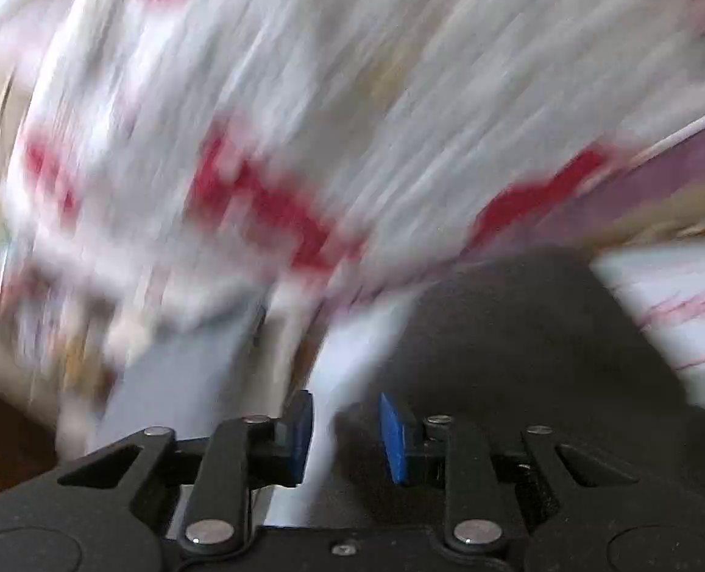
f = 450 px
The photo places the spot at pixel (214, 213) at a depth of 0.59 meters.
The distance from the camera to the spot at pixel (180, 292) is 0.77 meters.
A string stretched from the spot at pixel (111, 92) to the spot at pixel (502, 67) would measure 0.47 meters.
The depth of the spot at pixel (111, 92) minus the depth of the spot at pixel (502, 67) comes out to 0.19 meters.
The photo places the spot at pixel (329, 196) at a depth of 0.49 meters.
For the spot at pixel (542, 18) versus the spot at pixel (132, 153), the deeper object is the spot at pixel (132, 153).
